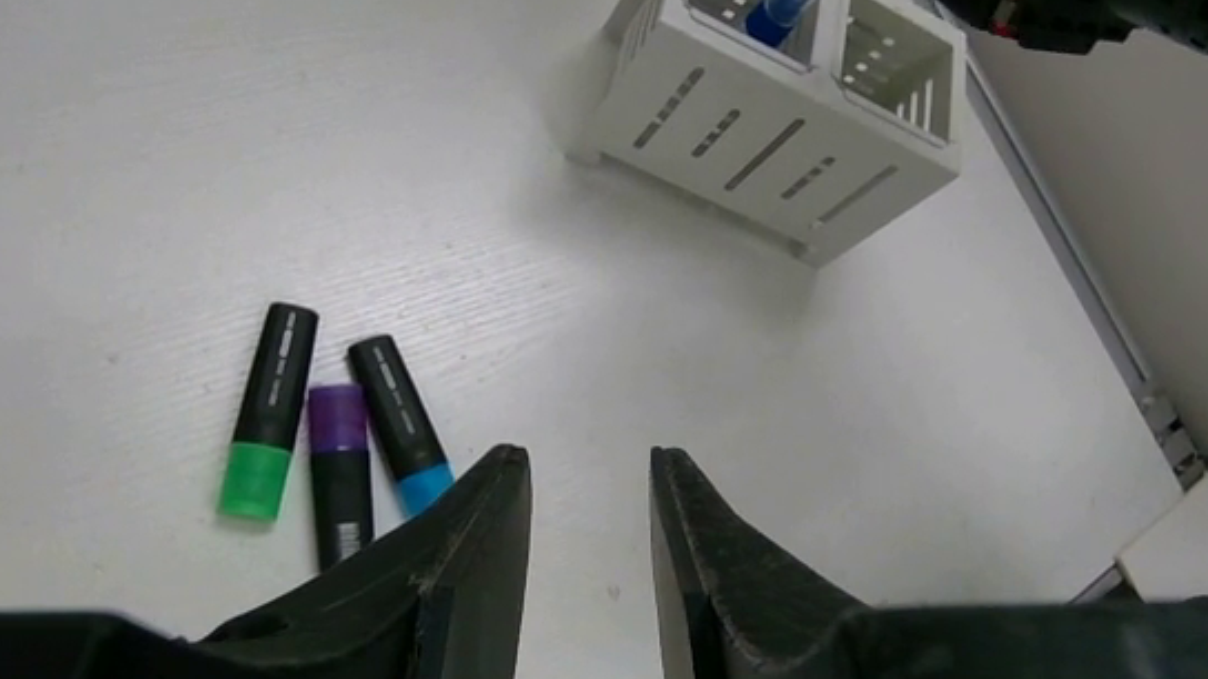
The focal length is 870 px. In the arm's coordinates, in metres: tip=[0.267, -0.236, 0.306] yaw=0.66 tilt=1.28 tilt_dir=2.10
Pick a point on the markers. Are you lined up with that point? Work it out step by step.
Markers: pixel (338, 433)
Where the gripper would land if lowered vertically: (358, 613)
Error right in the image ≈ -0.020 m
Error up in the image ≈ 0.079 m
Image right, in the arm's axes = (cos(yaw), sin(yaw)) = (cos(0.66), sin(0.66)) = (0.790, 0.613)
Image up, in the arm's axes = (-sin(yaw), cos(yaw)) = (-0.613, 0.790)
Move = error right · image right + error up · image up = -0.020 · (0.790, 0.613) + 0.079 · (-0.613, 0.790) = (-0.064, 0.050) m
New position = tip + move = (0.267, -0.236) + (-0.064, 0.050) = (0.203, -0.186) m
Length of the move = √((-0.064)² + 0.050²) = 0.081 m
Lined up (within 0.02 m)? 0.081 ≥ 0.02, so no
